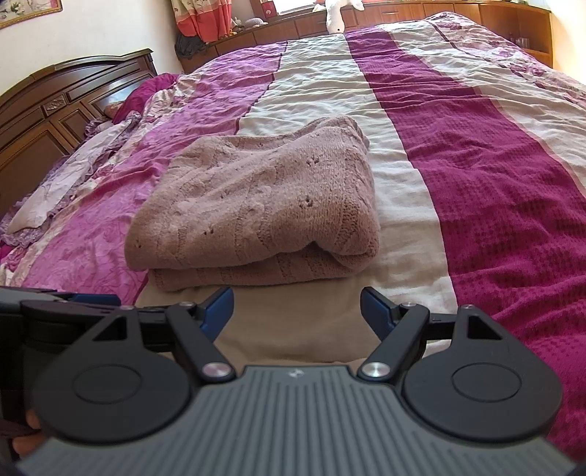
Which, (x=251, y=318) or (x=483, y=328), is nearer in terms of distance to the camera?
(x=483, y=328)

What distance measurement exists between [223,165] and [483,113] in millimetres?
376

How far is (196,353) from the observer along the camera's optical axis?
61mm

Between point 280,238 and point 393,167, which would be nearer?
point 280,238

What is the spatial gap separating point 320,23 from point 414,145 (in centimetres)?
225.2

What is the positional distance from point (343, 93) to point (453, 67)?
0.32m

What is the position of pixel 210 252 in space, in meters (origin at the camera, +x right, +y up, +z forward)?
(-0.063, -0.020, 0.189)

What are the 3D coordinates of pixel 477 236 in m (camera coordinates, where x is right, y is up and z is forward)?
(0.138, -0.010, 0.176)

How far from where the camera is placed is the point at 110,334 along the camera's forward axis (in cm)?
6.7

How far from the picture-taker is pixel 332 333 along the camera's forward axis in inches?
6.36

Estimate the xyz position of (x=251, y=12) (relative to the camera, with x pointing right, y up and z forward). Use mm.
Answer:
(-467, 2189, 2156)

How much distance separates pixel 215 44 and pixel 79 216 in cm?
234.0

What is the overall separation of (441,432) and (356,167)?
183 mm

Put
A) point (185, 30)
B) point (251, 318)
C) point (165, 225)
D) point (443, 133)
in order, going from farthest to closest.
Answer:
1. point (185, 30)
2. point (443, 133)
3. point (165, 225)
4. point (251, 318)

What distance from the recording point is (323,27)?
1.88 m

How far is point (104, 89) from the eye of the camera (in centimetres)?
128.3

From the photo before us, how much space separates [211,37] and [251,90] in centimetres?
192.9

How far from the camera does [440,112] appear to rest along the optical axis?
342 mm

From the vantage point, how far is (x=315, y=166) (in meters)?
0.20

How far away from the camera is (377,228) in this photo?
17.1 cm

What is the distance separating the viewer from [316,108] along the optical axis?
1.584 ft

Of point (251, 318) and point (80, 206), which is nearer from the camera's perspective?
point (251, 318)

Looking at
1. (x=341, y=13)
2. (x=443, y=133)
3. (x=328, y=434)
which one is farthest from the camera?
(x=341, y=13)
